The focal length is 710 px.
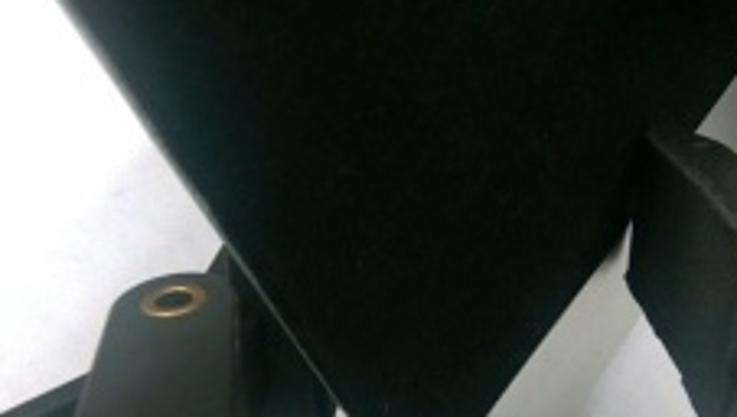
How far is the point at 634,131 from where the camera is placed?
0.094 metres

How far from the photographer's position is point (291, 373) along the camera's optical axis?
0.082m

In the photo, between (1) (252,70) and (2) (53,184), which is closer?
(1) (252,70)

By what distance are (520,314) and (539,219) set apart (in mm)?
13

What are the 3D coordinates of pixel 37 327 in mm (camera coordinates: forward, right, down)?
(135, -59, 21)

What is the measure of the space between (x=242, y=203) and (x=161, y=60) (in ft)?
0.047

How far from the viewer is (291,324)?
0.242 ft

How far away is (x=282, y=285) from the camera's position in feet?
0.236

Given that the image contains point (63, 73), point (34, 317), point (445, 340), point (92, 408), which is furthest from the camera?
point (63, 73)

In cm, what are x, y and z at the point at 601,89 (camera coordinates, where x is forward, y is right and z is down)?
(8.8, 3.0, -1.5)

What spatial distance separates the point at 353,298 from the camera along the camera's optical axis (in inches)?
3.00

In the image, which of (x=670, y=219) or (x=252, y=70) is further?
(x=670, y=219)

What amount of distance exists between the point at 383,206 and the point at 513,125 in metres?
0.019

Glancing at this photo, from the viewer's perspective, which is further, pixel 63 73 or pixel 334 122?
pixel 63 73

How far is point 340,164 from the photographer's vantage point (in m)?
0.070

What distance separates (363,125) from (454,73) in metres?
0.012

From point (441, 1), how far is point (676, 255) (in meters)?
0.043

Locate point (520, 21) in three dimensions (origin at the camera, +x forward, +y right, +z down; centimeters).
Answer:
(7.6, 1.7, -2.1)

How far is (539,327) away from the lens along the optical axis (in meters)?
0.094

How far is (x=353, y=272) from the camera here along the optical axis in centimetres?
7.5

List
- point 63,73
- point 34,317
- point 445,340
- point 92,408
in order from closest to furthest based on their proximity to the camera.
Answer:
point 92,408 < point 445,340 < point 34,317 < point 63,73

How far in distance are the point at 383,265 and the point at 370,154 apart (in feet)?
0.041

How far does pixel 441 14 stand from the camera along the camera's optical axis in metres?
0.070
